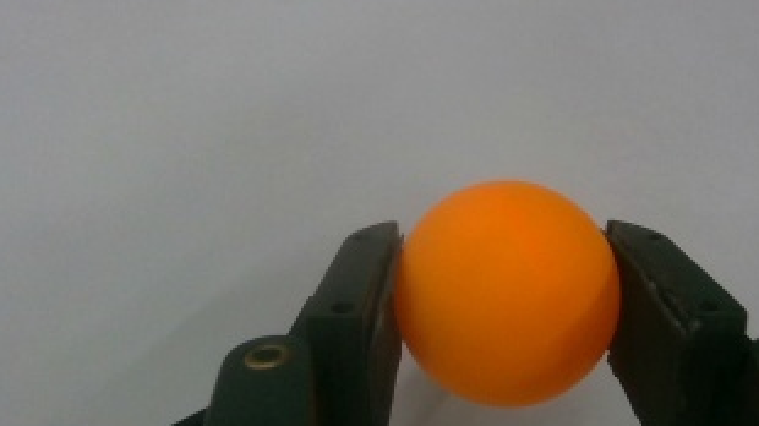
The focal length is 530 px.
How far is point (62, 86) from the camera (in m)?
0.169
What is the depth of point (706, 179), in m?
0.184
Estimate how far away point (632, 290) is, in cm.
8.0
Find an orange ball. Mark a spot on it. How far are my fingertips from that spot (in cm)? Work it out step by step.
Where the fingertips would meet: pixel (496, 268), depth ≈ 11.4 cm
Orange ball: pixel (505, 290), depth ≈ 7.0 cm
Forward = object depth - fingertip depth = 7.0 - 11.4 = -4.4 cm
Right of the fingertips ≈ -0.2 cm
Down from the fingertips ≈ 0.0 cm
Distance = √(forward² + right² + down²) = √((-4.4)² + (-0.2)² + 0.0²) = 4.4 cm
